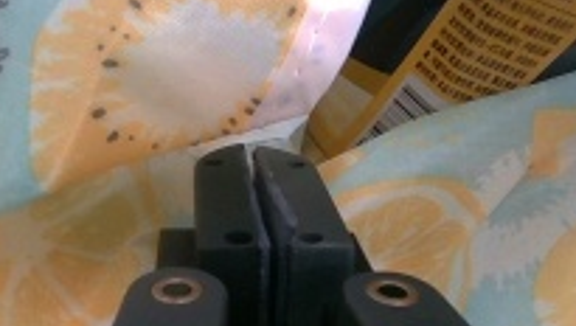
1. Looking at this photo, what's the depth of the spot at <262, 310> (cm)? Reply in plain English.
That's 8.5 cm.
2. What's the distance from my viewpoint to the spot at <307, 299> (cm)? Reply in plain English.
Maybe 8.3 cm.
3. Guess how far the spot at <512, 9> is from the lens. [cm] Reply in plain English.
Its depth is about 11.0 cm.
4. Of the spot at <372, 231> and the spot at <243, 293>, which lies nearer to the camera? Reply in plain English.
The spot at <243, 293> is the nearer one.
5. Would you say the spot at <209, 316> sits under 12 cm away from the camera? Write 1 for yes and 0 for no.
1
